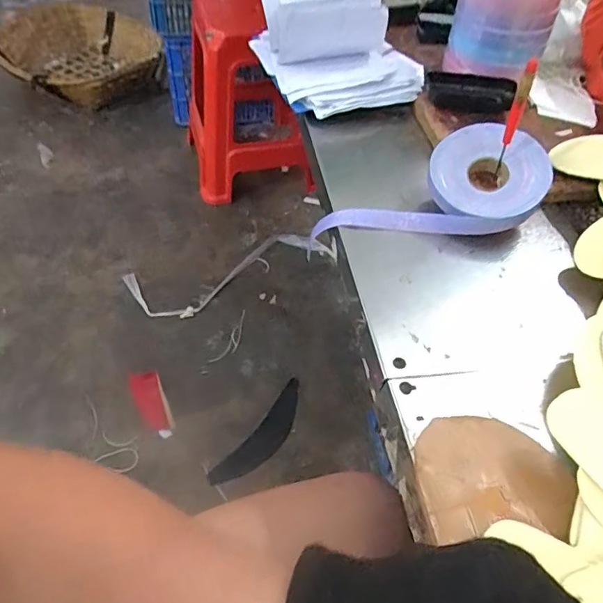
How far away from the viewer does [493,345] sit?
41.6cm

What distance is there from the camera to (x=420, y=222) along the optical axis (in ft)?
1.62

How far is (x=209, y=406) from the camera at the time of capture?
1167mm

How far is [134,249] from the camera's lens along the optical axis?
1.44 metres

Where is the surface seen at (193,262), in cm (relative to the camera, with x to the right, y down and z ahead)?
(-30.3, -11.0, 143.3)

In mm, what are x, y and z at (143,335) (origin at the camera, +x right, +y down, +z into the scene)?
(-396, 86, 1283)

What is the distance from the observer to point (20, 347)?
49.82 inches

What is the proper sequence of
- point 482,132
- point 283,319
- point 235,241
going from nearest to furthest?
point 482,132 → point 283,319 → point 235,241

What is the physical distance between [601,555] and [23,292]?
1.36m

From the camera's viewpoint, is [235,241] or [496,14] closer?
[496,14]

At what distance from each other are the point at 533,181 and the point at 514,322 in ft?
0.49

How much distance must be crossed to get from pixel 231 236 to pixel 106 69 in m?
1.13

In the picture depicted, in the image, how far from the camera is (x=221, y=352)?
1252 mm

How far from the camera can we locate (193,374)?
121.3 centimetres

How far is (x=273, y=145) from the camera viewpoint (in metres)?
1.52

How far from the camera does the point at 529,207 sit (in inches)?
18.85

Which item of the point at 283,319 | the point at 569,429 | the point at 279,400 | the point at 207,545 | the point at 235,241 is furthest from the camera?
the point at 235,241

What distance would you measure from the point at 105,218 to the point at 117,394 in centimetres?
58.6

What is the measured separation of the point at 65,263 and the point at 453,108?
1.13 meters

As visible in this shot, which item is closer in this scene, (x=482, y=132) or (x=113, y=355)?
(x=482, y=132)

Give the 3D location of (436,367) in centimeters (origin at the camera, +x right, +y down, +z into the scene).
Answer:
(10.6, 5.2, 40.2)

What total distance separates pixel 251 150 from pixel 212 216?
0.23 m

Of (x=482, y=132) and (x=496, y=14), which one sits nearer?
(x=482, y=132)
